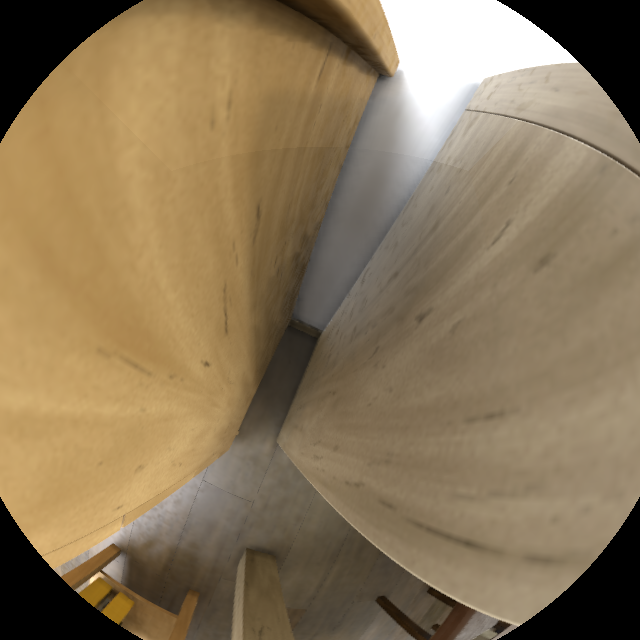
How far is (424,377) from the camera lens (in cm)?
10.8

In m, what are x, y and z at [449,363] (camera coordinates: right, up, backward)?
(0.062, -0.021, -0.092)

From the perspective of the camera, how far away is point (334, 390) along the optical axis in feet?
0.917

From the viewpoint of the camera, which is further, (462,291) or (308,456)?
(308,456)

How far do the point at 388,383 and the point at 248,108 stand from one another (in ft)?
0.581

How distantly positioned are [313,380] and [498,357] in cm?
46.3

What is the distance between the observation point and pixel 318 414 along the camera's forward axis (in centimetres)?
29.9

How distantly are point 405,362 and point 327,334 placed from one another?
1.675 ft

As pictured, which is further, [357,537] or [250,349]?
[357,537]

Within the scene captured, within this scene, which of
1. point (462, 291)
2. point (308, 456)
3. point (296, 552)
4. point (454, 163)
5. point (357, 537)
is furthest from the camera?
point (357, 537)

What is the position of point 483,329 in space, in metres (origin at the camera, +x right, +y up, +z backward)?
(0.071, -0.004, -0.077)

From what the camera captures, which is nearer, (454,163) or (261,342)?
(454,163)

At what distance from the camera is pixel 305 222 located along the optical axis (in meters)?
0.284

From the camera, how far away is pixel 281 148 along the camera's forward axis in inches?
4.15

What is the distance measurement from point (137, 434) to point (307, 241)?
0.370 metres

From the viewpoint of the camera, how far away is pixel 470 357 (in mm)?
79

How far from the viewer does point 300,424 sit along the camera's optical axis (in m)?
0.395

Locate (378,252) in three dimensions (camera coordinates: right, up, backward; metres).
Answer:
(0.115, 0.133, -0.411)

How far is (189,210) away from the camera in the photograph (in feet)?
0.222

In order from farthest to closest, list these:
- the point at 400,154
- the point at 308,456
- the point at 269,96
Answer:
the point at 400,154 > the point at 308,456 > the point at 269,96

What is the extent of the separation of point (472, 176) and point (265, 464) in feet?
2.790

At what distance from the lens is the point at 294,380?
2.594 feet

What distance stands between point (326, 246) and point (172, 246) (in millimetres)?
466
